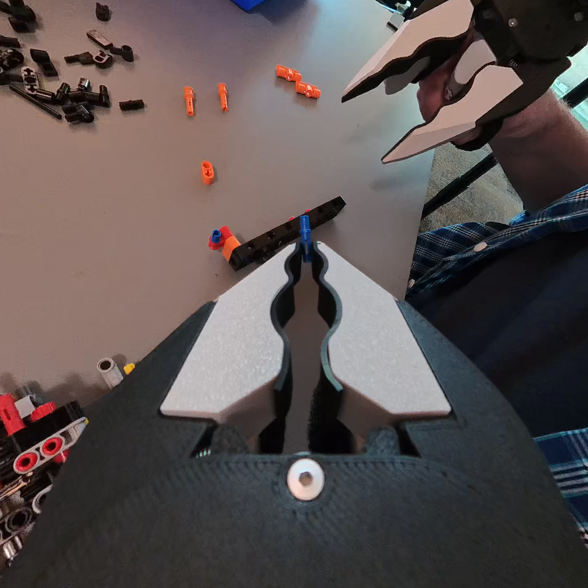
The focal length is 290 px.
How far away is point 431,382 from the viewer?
6.9 centimetres

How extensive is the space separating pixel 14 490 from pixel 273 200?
0.686ft

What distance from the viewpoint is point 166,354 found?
80 millimetres

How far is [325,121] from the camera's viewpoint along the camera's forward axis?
287mm

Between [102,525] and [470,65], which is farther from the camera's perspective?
[470,65]

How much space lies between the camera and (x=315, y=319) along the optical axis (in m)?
0.217

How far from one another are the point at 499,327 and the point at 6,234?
1.045 ft

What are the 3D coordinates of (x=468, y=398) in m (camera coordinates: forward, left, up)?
(0.066, -0.040, -0.023)

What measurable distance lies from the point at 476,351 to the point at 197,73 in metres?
0.322

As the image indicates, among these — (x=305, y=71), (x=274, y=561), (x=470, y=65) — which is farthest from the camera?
(x=305, y=71)

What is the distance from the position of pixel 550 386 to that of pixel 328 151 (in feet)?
0.821

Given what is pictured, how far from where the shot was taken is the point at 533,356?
186 mm

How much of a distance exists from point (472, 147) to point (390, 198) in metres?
0.080

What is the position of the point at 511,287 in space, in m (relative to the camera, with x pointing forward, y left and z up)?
(0.222, -0.171, 0.006)

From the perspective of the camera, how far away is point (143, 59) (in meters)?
0.234

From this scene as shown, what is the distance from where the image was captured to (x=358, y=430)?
0.239ft

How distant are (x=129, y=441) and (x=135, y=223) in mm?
167

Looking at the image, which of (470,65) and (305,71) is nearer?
(470,65)

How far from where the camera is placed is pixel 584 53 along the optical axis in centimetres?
267.1

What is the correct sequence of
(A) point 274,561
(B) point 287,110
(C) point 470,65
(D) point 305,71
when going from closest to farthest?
(A) point 274,561, (C) point 470,65, (B) point 287,110, (D) point 305,71

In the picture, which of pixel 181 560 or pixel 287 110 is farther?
pixel 287 110

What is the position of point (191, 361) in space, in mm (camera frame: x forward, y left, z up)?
(77, 26, -17)

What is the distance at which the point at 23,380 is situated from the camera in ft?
0.503
